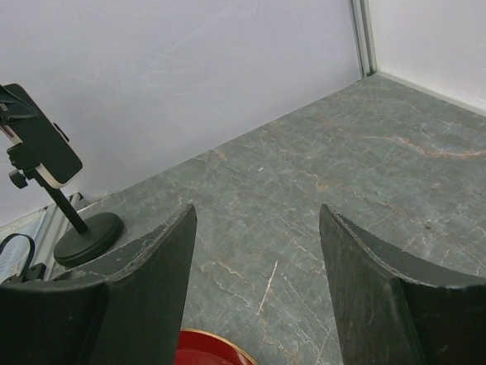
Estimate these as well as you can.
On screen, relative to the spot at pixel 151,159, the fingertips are lower.
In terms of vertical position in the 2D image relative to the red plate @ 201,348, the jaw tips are further up.
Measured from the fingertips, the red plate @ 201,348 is 24 cm away.
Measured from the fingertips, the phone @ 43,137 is 42 cm away.
